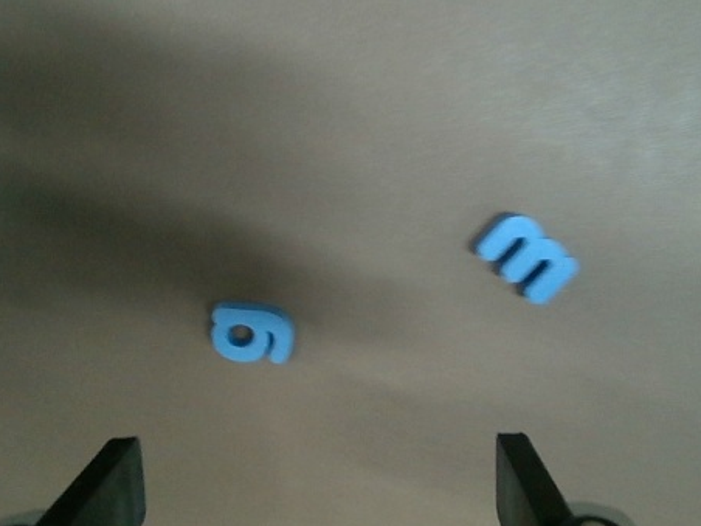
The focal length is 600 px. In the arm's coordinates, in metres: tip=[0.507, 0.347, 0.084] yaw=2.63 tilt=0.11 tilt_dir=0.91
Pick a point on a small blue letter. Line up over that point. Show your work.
Small blue letter: pixel (269, 337)
Where the gripper would land: (335, 318)
Offset right in the picture: about -0.027 m
Offset up in the picture: about -0.006 m
Picture right, in the arm's axes = (cos(yaw), sin(yaw)) = (cos(2.63), sin(2.63)) = (-0.872, 0.490)
Picture up, in the arm's axes = (-sin(yaw), cos(yaw)) = (-0.490, -0.872)
Move = offset right * picture right + offset up * picture up = -0.027 * (-0.872, 0.490) + (-0.006) * (-0.490, -0.872) = (0.026, -0.008) m
Goal = tip + move = (0.507, 0.347) + (0.026, -0.008) = (0.533, 0.339) m
Distance to move = sqrt(0.026^2 + (-0.008)^2) = 0.027 m
Lined up already (within 0.02 m)? 0.027 >= 0.02, so no
